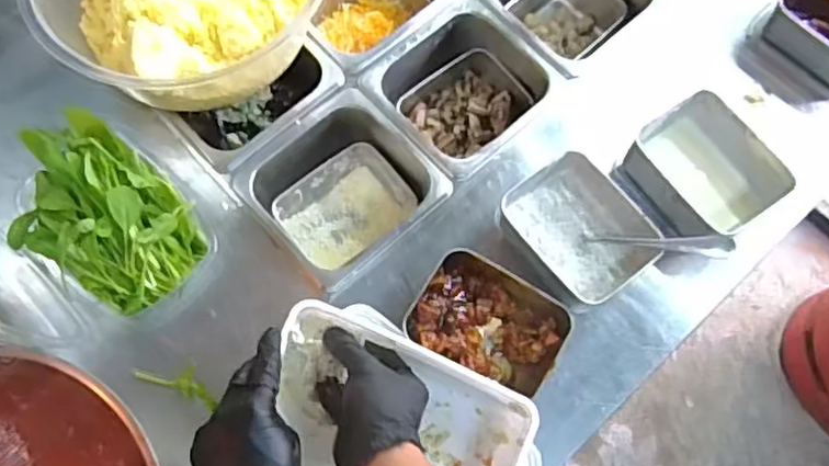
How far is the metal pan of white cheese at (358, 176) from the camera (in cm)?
75.4
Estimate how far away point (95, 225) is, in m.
0.64
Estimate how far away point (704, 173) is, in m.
0.66
